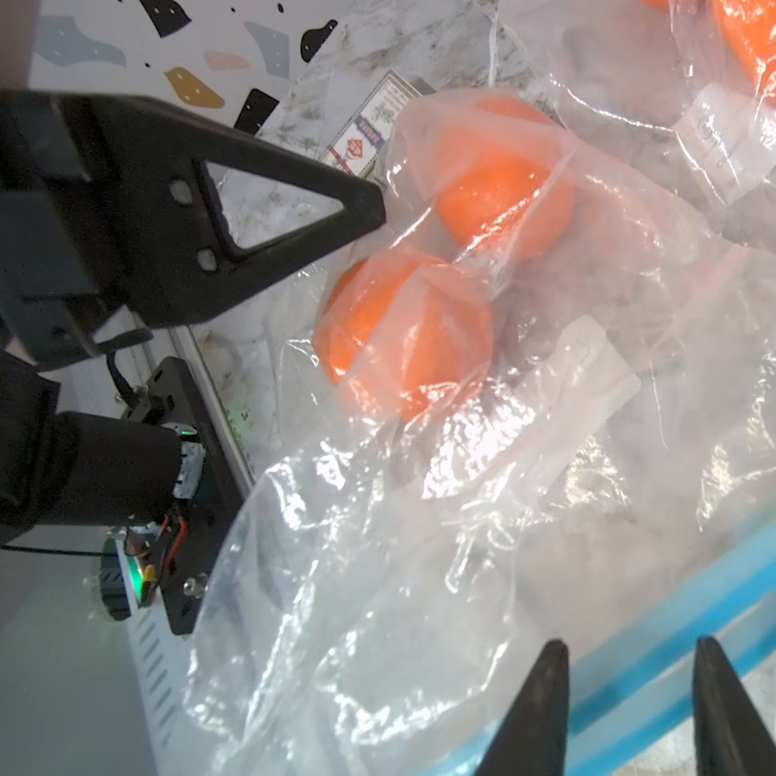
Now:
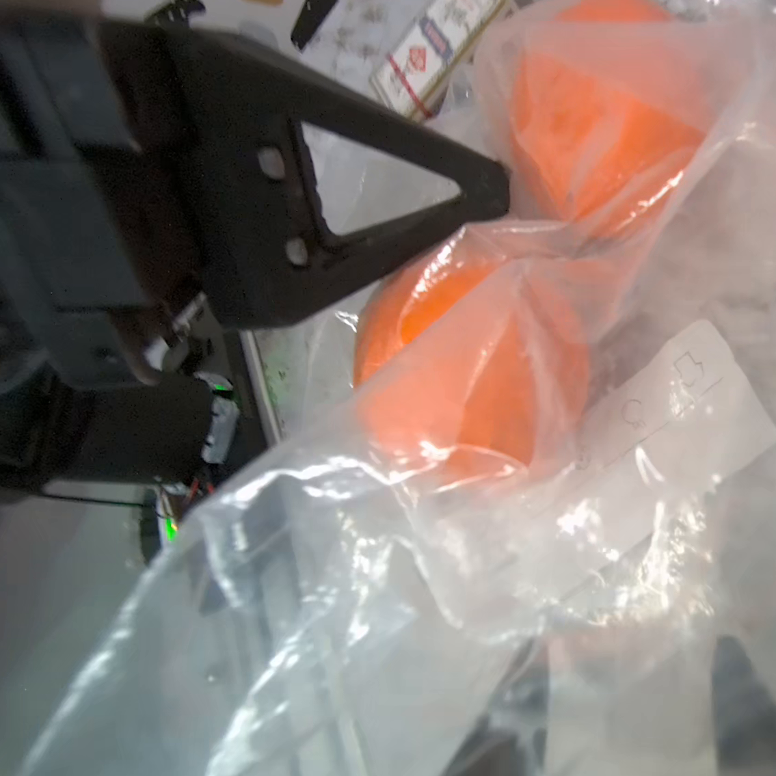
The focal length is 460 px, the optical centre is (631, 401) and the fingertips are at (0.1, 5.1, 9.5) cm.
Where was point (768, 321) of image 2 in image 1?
[629, 311]
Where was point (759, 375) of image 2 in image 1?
[626, 348]
